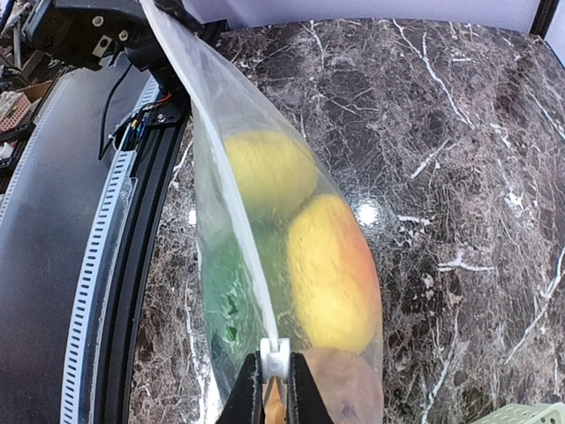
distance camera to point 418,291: 283 millimetres
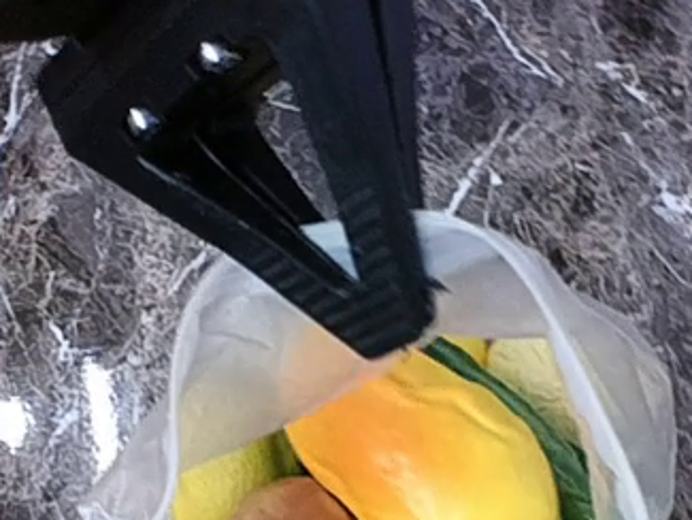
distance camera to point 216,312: 162 millimetres
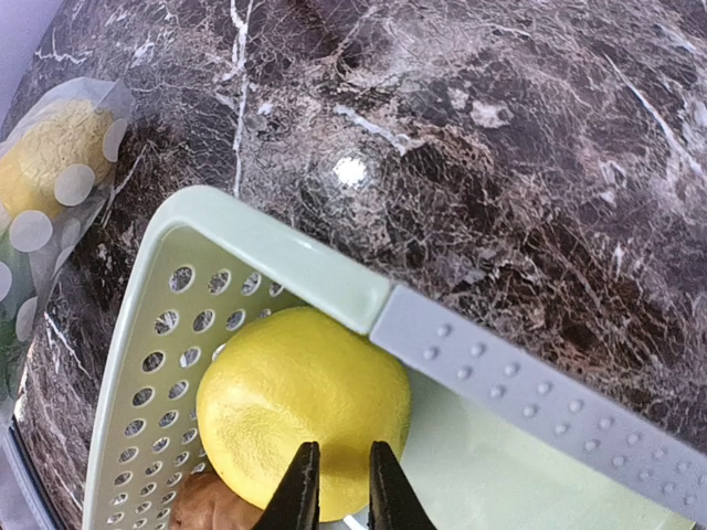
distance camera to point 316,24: 171 millimetres
